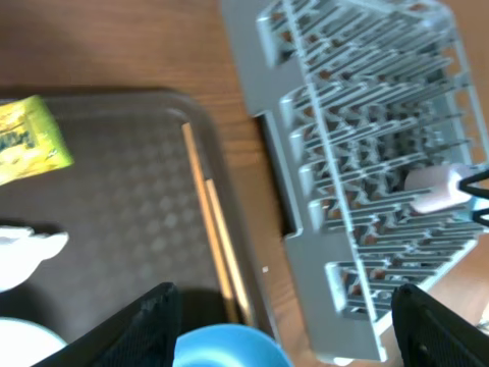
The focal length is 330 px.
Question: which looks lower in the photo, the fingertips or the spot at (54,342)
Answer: The spot at (54,342) is lower in the photo.

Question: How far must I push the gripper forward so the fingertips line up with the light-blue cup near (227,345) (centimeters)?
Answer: Roughly 13.6cm ahead of the tips.

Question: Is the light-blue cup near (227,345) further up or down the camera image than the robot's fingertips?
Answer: The light-blue cup near (227,345) is further down in the camera image.

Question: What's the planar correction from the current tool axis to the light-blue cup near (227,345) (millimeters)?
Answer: Move 57mm left and 194mm down.

